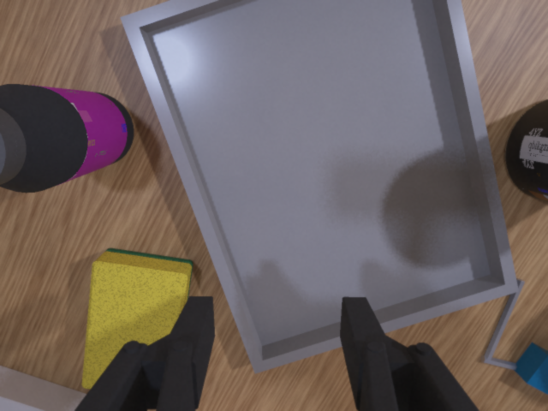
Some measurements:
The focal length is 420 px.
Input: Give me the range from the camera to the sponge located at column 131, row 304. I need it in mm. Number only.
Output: 258
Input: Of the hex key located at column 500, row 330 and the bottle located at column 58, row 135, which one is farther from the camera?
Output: hex key
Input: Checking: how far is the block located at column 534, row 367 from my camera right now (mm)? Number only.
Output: 295
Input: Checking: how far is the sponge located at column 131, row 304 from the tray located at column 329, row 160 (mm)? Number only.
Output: 151
